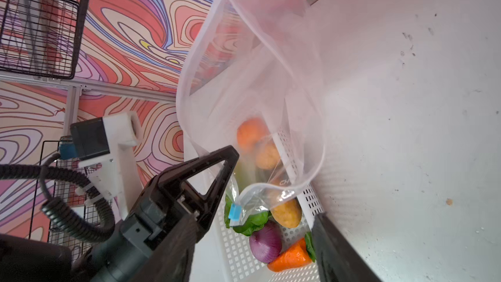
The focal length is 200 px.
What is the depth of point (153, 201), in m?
0.156
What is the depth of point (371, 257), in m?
0.310
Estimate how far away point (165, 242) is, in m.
0.075
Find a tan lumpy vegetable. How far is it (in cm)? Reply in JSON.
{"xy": [287, 213], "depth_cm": 36.0}
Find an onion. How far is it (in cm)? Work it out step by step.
Location: (266, 243)
Edge pixels: (252, 254), (280, 233)
Apparent size = sqrt((280 - 252)^2 + (254 - 233)^2) = 35 px
Physical size ≈ 6.8 cm
Depth = focal length * physical size / apparent size = 200 * 6.8 / 35 = 38.9 cm
